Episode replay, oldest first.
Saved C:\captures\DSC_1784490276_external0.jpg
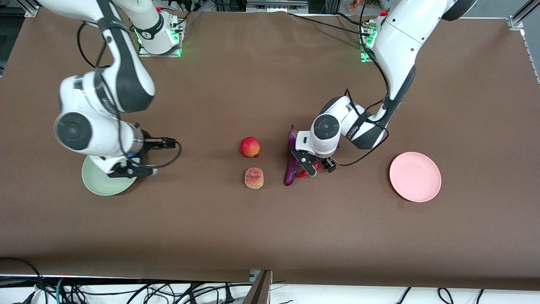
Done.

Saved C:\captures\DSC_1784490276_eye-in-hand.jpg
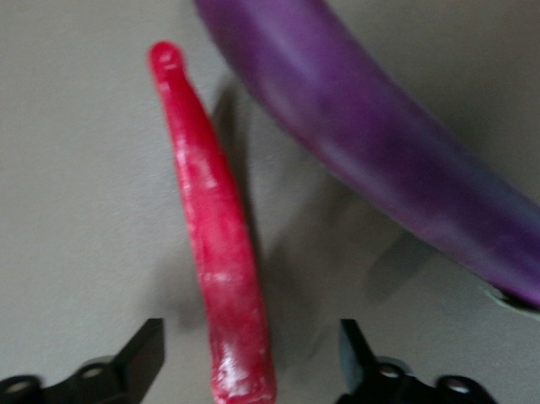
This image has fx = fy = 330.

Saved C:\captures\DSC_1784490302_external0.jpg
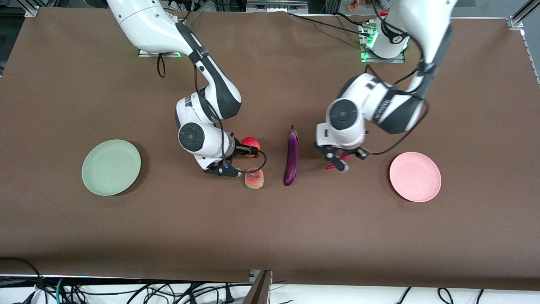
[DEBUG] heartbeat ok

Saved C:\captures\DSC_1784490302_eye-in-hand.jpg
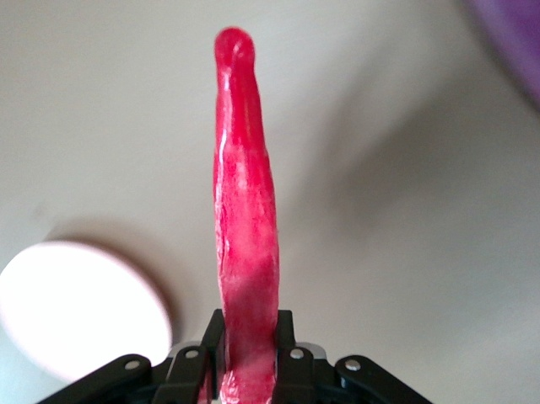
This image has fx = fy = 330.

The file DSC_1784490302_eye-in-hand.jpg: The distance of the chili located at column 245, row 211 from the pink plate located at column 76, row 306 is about 349 millimetres.
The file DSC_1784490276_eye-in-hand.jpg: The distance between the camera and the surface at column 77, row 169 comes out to 149 millimetres.
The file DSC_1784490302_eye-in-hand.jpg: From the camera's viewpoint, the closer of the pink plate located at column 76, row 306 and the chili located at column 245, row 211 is the chili.
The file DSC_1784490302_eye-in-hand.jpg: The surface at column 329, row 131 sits 262 millimetres from the camera.
